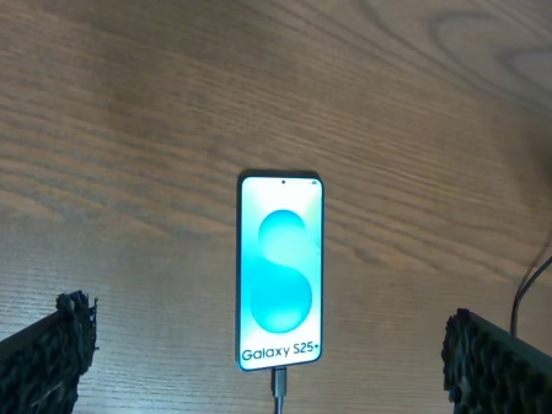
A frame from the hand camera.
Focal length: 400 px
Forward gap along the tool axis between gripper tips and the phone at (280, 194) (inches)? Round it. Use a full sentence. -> Ignoring sideways offset, the phone is ahead of the fingertips along the approach axis by 9 inches.
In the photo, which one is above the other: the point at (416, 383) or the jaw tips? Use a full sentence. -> In the photo, the jaw tips are above the point at (416, 383).
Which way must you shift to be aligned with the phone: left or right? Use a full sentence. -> To line up with the phone, the gripper must shift right.
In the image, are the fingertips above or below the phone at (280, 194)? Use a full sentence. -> The fingertips appear below the phone at (280, 194) in the image.
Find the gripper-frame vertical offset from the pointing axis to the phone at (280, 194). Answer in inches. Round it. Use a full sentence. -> For the arm to point straight at the phone at (280, 194), its up/down shift in the gripper frame is 3 inches down.
